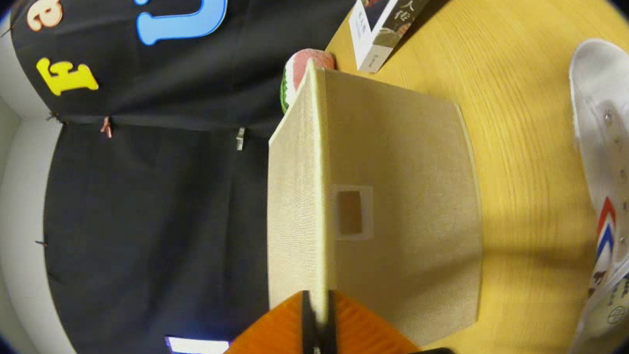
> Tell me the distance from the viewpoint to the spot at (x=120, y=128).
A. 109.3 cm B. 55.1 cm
A.
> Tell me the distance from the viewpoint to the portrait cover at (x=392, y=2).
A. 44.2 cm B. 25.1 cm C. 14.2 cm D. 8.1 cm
B.
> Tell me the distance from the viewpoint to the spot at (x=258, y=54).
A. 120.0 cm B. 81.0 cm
B.
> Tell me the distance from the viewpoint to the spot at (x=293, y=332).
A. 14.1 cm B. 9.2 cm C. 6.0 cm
B.
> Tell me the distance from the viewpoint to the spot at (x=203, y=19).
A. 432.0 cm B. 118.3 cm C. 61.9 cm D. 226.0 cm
C.
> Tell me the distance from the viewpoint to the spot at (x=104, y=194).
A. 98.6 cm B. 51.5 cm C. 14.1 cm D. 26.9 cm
A.
